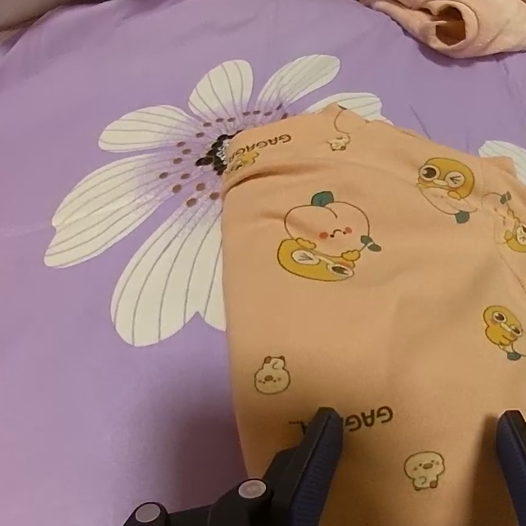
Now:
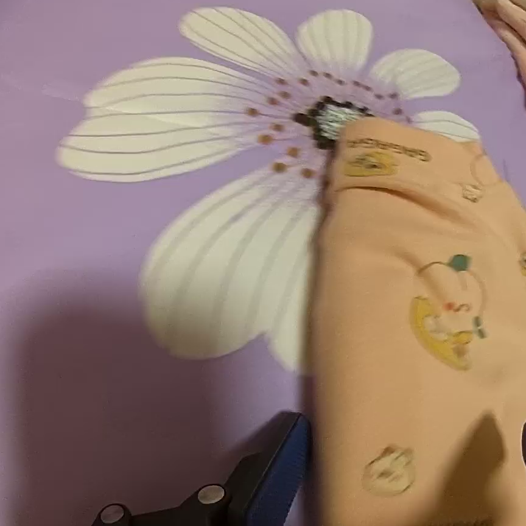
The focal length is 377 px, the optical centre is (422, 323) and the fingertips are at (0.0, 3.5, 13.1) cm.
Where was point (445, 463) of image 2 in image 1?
[328, 357]
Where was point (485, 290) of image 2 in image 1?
[365, 211]
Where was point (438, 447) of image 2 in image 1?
[315, 347]
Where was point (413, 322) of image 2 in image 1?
[281, 259]
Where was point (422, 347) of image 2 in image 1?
[292, 274]
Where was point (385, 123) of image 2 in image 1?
[254, 130]
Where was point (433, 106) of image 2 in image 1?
[319, 97]
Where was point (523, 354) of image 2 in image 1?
[439, 252]
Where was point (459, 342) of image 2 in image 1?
[346, 261]
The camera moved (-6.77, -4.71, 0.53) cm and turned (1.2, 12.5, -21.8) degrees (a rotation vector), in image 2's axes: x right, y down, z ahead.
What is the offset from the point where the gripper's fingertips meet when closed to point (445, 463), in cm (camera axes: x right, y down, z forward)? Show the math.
Same point in image 1: (328, 357)
Lens distortion: small
With the camera's turn undone = (328, 357) rotated by (-1.2, -12.5, 21.8) degrees = (228, 311)
Disparity in x = 228 - 445 = -217 px
Pixels from centre = 228 - 422 = -194 px
Depth = (focal length × move right - pixels from centre × move ahead) / disparity = (377 × (-6.77) - (-194) × 0.53) / (-217) = (-2552.29 - (-102.82)) / (-217) = -2449.47 / (-217) = 11.3 cm
Right of the camera ≈ 0.7 cm
Down from the camera ≈ 4.4 cm
From the fingertips = (right, down, depth) - fingertips = (0.7, 4.4, 11.3) - (0.0, 3.5, 13.1) = (0.7, 0.9, -1.8) cm
If I closed now, would that point be between the fingertips? yes
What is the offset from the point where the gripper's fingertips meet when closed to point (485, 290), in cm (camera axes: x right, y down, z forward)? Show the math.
Same point in image 1: (365, 211)
Lens distortion: small
With the camera's turn undone = (365, 211) rotated by (-1.2, -12.5, 21.8) degrees = (327, 185)
Disparity in x = 327 - 485 = -158 px
Pixels from centre = 327 - 422 = -95 px
Depth = (focal length × move right - pixels from centre × move ahead) / disparity = (377 × (-6.77) - (-95) × 0.53) / (-158) = (-2552.29 - (-50.35)) / (-158) = -2501.94 / (-158) = 15.8 cm
Right of the camera = (x - centre x) × depth / focal length = (485 - 422) × 15.8 / 377 = 2.6 cm
Down from the camera = (y - centre y) × depth / focal length = (290 - 323) × 15.8 / 377 = -1.4 cm
From the fingertips = (right, down, depth) - fingertips = (2.6, -1.4, 15.8) - (0.0, 3.5, 13.1) = (2.6, -4.9, 2.7) cm
If I closed now, would that point be between the fingertips? no
